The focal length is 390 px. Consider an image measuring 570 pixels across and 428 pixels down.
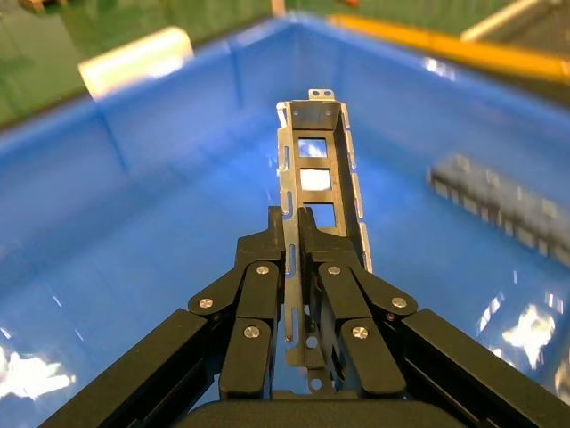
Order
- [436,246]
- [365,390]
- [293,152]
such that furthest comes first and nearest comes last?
1. [436,246]
2. [293,152]
3. [365,390]

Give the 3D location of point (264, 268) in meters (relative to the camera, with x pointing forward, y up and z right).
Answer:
(0.124, -0.018, -0.007)

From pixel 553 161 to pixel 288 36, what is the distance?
0.234 meters

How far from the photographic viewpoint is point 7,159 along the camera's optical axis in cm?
23.9

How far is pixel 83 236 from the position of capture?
10.67 inches

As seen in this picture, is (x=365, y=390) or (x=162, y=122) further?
(x=162, y=122)

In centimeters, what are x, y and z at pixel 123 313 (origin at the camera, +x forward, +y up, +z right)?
(23.4, -6.2, -10.0)

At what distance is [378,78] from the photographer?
327 mm

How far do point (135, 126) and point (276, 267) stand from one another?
8.57 inches

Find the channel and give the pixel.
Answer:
[316,178]

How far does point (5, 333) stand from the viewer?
0.223 metres

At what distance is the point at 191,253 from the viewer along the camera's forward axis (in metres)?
0.264

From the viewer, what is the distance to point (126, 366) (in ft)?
0.269

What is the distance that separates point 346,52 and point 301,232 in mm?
236

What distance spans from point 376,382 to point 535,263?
0.236 metres

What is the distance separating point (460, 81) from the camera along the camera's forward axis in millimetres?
283

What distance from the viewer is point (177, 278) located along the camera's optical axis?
251 millimetres

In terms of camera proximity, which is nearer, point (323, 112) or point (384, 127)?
point (323, 112)
